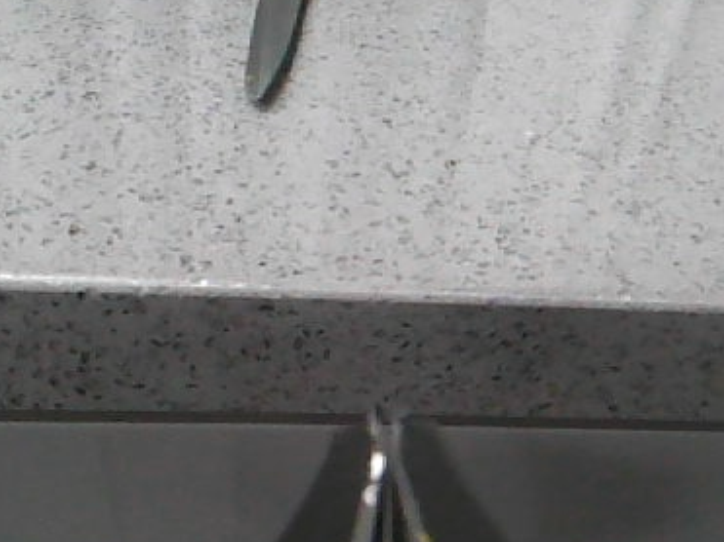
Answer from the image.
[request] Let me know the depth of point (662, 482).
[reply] around 0.248 meters
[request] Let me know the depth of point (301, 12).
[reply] around 0.316 meters
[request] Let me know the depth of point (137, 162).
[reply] around 0.242 meters
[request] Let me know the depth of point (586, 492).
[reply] around 0.248 meters
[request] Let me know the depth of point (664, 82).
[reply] around 0.304 meters
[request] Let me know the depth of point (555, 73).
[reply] around 0.302 meters
